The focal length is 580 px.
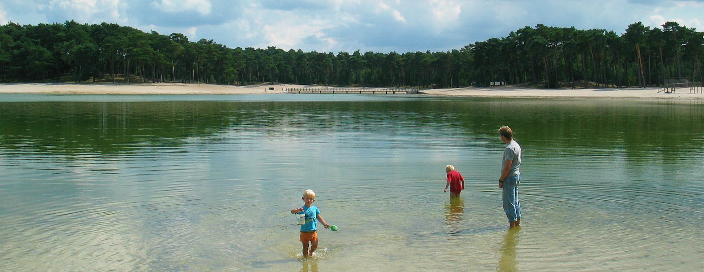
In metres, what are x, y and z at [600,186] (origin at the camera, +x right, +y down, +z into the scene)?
(5.67, 1.15, 13.27)

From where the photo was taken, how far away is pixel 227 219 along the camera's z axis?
1020cm

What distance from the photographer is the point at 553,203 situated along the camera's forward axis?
11492 mm

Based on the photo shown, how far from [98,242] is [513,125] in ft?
89.8

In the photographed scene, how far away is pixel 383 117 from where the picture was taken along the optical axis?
4003cm

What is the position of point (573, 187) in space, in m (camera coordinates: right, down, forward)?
(4.99, 1.15, 13.10)

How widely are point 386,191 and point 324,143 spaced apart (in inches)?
407

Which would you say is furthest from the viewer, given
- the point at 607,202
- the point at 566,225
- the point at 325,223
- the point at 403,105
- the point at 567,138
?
the point at 403,105

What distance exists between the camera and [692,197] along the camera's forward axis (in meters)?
12.0

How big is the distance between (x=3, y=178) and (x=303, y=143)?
36.3ft

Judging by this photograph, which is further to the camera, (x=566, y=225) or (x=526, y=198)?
(x=526, y=198)

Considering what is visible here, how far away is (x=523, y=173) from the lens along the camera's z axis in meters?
15.0

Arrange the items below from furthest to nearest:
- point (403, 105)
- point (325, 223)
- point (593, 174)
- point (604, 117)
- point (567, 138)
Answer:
1. point (403, 105)
2. point (604, 117)
3. point (567, 138)
4. point (593, 174)
5. point (325, 223)

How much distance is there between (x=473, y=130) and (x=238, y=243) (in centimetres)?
2152

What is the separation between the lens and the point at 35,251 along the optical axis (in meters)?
8.42

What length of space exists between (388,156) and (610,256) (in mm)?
10814

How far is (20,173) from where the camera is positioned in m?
14.7

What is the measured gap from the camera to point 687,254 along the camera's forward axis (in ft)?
27.3

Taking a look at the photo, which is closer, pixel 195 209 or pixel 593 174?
pixel 195 209

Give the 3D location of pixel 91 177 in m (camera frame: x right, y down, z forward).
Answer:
(-6.43, 1.01, 14.33)

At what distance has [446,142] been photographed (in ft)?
75.9

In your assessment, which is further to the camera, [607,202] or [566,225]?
[607,202]

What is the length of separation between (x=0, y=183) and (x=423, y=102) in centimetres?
6263
